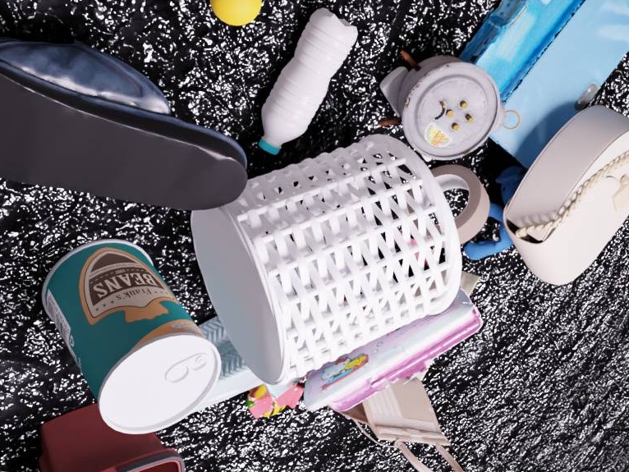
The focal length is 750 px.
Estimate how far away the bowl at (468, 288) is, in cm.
95.4
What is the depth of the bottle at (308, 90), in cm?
68.0
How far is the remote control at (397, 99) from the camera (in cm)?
81.2
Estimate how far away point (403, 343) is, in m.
0.76
